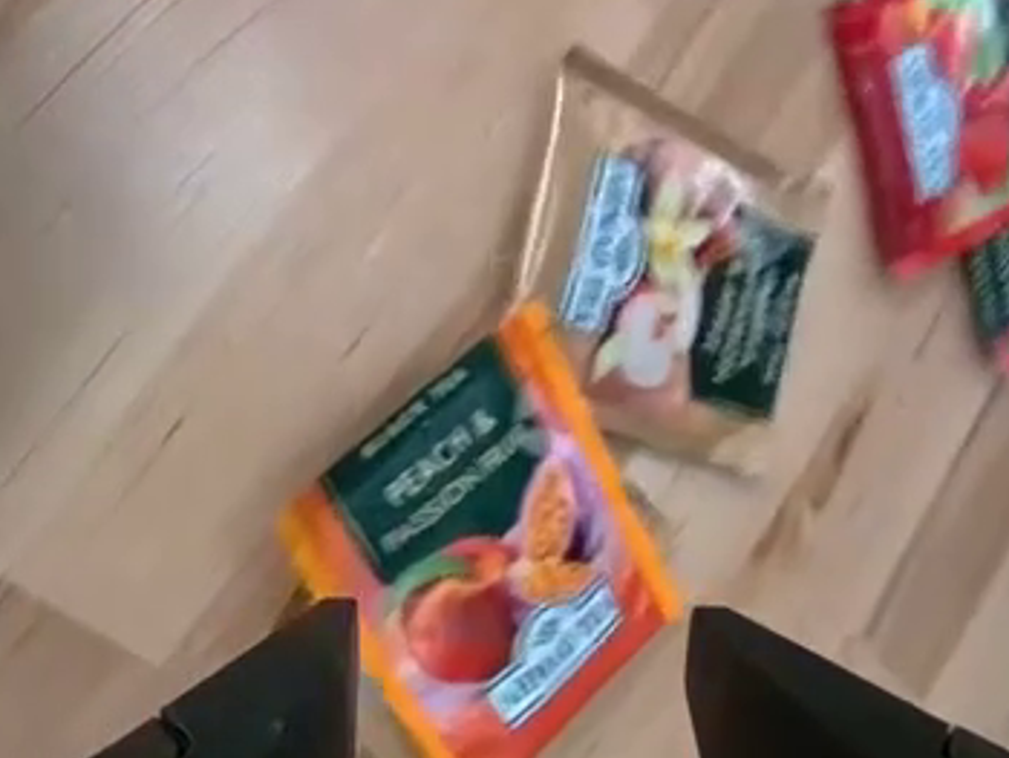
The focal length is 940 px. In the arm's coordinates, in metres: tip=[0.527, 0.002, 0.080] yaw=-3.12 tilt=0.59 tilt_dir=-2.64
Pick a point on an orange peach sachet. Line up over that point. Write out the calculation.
Orange peach sachet: at (482, 551)
Going straight down, the gripper lands at: (338, 573)
Gap right in the picture: about 0.026 m
Gap up in the picture: about 0.002 m
Picture right, in the arm's axes = (cos(yaw), sin(yaw)) = (cos(-3.12), sin(-3.12)) = (-1.000, -0.022)
Picture up, in the arm's axes = (-sin(yaw), cos(yaw)) = (0.022, -1.000)
Move = gap right * picture right + gap up * picture up = 0.026 * (-1.000, -0.022) + 0.002 * (0.022, -1.000) = (-0.026, -0.003) m
Target = tip + move = (0.527, 0.002) + (-0.026, -0.003) = (0.501, -0.001) m
Length of the move = sqrt((-0.026)^2 + (-0.003)^2) = 0.026 m
Lined up before moving (within 0.02 m)? 0.026 >= 0.02, so no
